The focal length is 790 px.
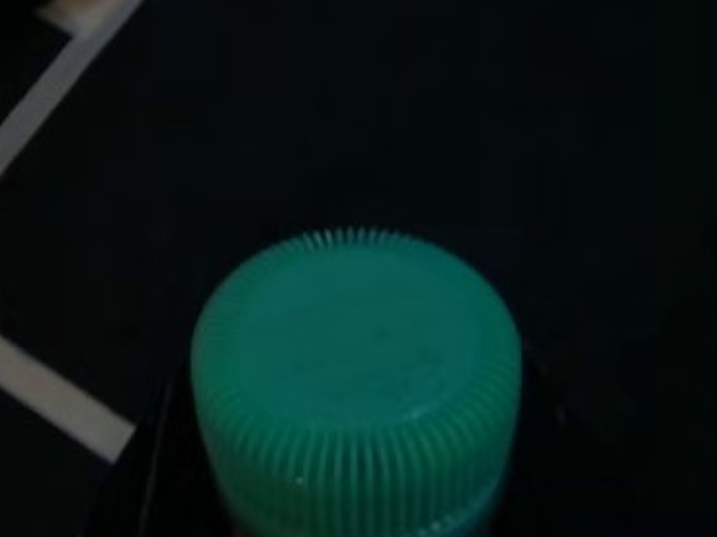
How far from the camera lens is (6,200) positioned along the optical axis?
59.7 centimetres

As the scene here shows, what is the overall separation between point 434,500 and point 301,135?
1.866ft

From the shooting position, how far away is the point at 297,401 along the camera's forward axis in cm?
6.6

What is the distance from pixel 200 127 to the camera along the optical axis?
2.022 feet

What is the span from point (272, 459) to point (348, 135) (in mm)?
569

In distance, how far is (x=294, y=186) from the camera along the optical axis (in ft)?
2.007

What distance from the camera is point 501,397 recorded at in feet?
0.236

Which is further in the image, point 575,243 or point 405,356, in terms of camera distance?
point 575,243

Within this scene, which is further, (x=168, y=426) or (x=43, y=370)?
(x=43, y=370)

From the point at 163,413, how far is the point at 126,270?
21.04 inches

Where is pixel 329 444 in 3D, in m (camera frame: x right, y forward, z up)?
(-0.002, 0.064, -0.014)

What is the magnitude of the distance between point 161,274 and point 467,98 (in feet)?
0.906

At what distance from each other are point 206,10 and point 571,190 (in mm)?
326

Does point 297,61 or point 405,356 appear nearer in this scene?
point 405,356

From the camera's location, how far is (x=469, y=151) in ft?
2.047

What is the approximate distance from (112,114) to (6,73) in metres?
0.101

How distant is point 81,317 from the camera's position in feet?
1.915

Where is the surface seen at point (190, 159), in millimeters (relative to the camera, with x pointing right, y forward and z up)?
(-132, 612, 86)

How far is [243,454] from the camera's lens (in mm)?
67

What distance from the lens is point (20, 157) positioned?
605 mm

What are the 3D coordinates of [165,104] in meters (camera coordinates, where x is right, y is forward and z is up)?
(-0.156, 0.619, 0.132)
